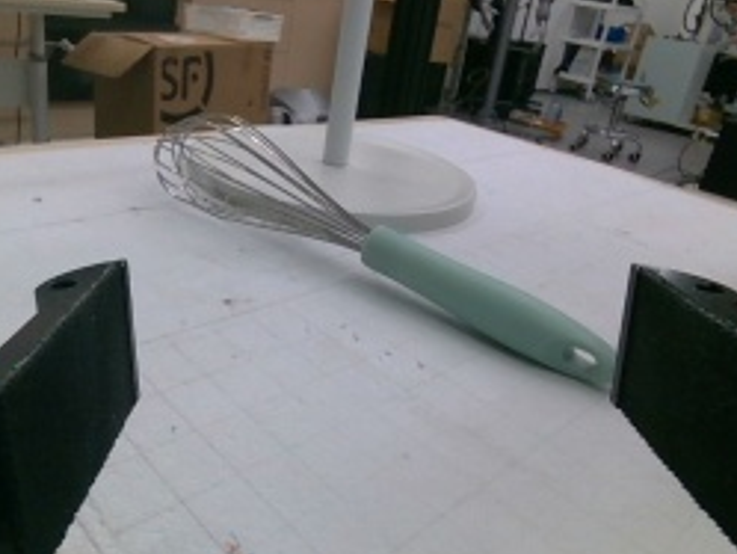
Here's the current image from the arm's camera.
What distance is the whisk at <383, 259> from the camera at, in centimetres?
Seen from the camera, the whisk at <383, 259> lies at a depth of 31.3 centimetres.
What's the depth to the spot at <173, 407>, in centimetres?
Measured from the camera, the spot at <173, 407> is 21.4 centimetres away.
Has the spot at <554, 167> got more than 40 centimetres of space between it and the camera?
Yes.
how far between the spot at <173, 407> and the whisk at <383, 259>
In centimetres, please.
The spot at <173, 407> and the whisk at <383, 259> are 13.4 centimetres apart.
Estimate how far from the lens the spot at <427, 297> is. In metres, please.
The camera is separated from the spot at <427, 297> by 0.304 metres.
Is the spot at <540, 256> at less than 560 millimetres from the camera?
Yes.
